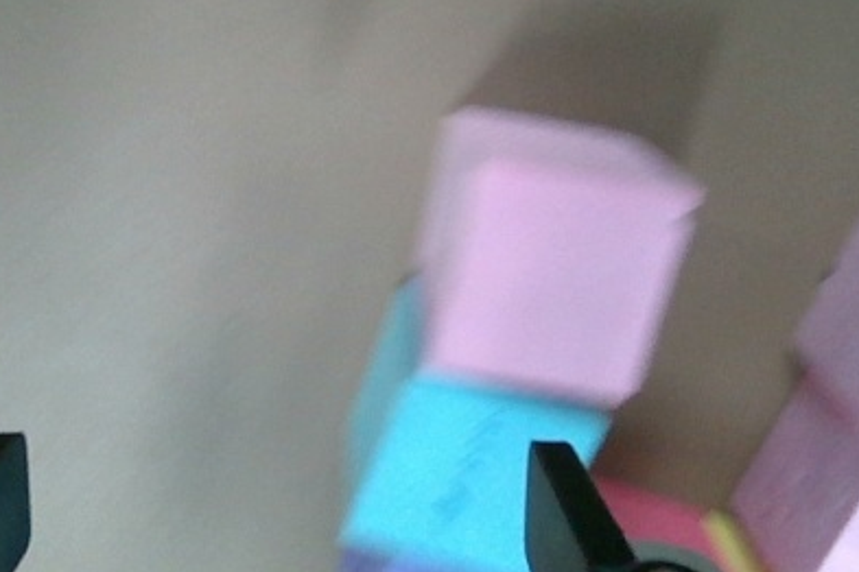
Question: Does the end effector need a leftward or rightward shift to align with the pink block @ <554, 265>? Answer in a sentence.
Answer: To bring the tool in line with the pink block @ <554, 265>, nudge it right.

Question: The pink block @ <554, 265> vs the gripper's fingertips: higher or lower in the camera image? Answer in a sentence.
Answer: The pink block @ <554, 265> is higher in the camera image.

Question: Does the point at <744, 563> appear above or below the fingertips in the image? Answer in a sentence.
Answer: In the image, the point at <744, 563> is below the fingertips.

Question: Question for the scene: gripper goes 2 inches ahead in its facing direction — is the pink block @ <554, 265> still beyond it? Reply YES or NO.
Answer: YES

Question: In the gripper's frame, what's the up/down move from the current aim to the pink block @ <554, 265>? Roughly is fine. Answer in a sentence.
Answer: The gripper-frame vertical offset from the gripper line to the pink block @ <554, 265> comes out to 1 inch up.

